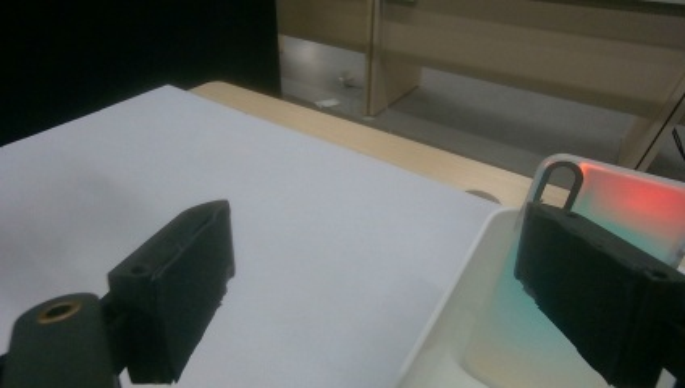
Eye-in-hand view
please estimate depth for the point at (76, 194)
(Unit: meters) A rough figure will do. Digits only.
0.38
What distance is the point at (651, 346) from the camera at? (Unit: meters) A rough figure will do. Digits only.
0.07
how far is the phone case at (638, 206) from the point at (76, 194) in real life
(Unit: meters) A rough figure will do. Digits only.
0.48
what depth is the point at (458, 71) at
(Unit: meters) A rough figure will do. Digits only.
1.57
